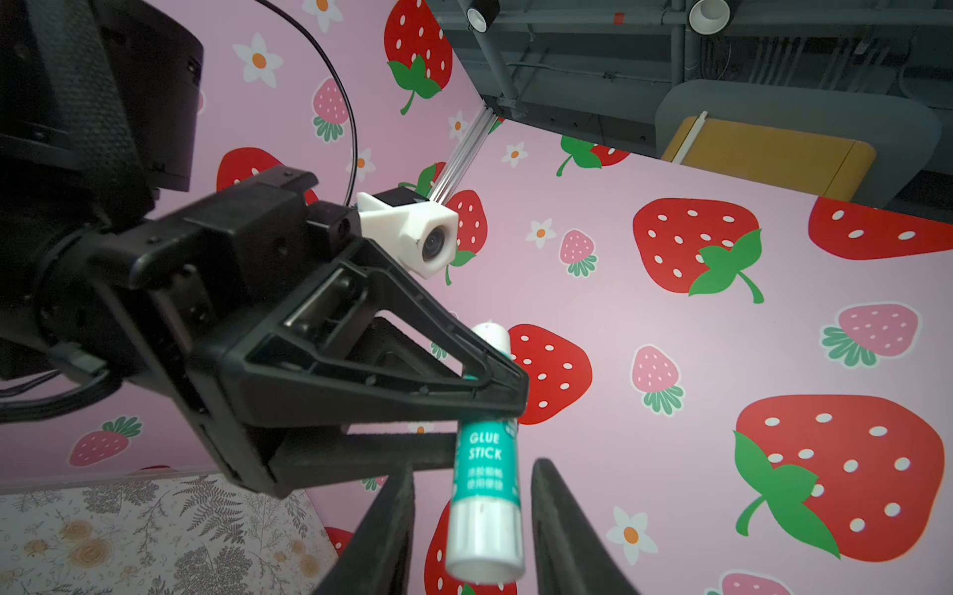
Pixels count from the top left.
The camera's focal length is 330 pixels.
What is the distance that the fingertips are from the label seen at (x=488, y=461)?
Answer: 7 millimeters.
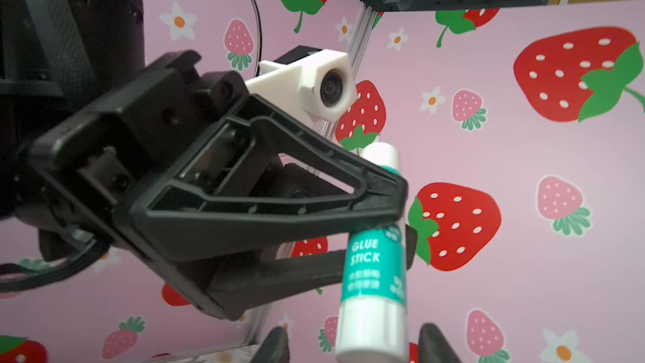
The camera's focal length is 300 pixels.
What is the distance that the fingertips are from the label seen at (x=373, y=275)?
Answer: 25 millimeters.
